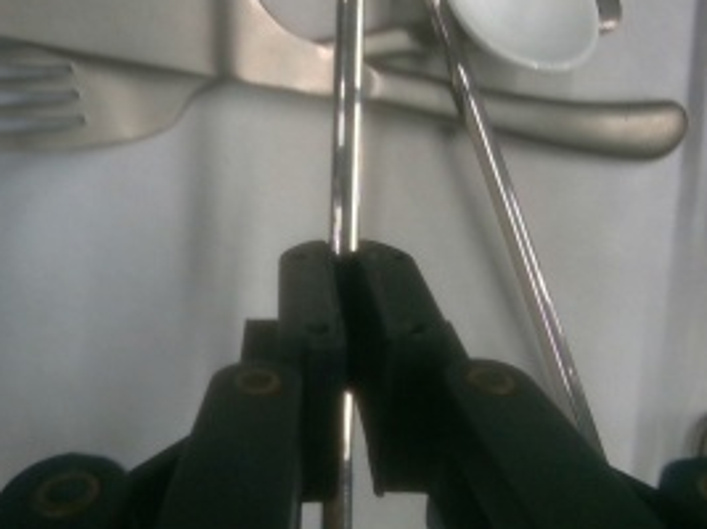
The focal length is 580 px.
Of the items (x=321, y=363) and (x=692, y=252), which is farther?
(x=692, y=252)

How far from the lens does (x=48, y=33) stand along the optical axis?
0.114 metres

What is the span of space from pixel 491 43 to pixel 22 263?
0.127 metres

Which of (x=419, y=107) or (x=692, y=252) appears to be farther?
(x=692, y=252)

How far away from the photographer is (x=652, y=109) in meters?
0.181

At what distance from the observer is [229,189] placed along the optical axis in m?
0.141

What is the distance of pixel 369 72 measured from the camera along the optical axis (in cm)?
14.2

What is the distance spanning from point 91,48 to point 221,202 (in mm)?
45

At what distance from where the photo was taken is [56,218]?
0.126m

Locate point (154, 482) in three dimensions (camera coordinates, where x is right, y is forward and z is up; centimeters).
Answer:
(-2.2, 6.1, -2.4)

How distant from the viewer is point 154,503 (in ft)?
0.196

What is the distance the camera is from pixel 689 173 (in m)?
0.196

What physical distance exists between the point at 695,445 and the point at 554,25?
0.144 m

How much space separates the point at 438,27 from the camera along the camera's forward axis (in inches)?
6.17

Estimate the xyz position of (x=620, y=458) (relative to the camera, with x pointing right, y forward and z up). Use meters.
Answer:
(0.084, 0.193, -0.061)

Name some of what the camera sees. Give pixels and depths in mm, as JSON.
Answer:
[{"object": "knife", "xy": [260, 33], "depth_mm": 131}]

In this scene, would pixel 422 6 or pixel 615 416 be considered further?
pixel 615 416
